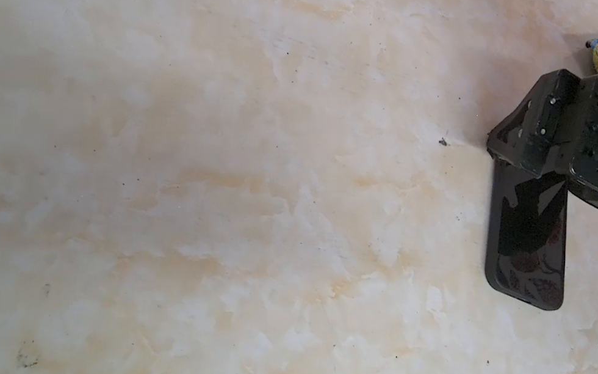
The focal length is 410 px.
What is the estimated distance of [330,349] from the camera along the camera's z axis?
0.250 m

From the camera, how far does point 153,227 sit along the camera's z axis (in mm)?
237

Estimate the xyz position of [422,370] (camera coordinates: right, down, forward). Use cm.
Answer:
(8.3, 11.4, 26.6)

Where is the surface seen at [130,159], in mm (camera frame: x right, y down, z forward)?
(-95, -15, 244)

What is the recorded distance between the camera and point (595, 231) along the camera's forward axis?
36.0cm

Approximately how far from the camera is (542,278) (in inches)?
12.28

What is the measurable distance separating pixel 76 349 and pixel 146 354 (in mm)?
32

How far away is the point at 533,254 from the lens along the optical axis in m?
0.314

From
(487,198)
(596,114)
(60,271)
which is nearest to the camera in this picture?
(60,271)

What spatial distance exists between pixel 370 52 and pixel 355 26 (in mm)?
23

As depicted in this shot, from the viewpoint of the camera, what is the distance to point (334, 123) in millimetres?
296

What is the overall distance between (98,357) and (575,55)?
0.502m

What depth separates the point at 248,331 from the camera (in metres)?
0.237

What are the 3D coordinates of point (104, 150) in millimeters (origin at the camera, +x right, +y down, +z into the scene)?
(-108, -19, 241)

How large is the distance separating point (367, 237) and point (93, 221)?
165 mm

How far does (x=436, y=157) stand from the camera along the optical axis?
32.0 centimetres

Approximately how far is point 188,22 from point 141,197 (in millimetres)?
116

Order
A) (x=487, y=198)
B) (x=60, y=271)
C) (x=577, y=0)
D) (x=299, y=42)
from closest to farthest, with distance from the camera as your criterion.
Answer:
(x=60, y=271)
(x=299, y=42)
(x=487, y=198)
(x=577, y=0)

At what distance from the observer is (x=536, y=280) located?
31.0 centimetres

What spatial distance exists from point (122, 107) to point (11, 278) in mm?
101

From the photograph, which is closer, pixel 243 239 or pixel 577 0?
pixel 243 239

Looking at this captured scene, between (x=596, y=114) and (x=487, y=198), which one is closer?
(x=596, y=114)

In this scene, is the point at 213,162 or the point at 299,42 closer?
the point at 213,162
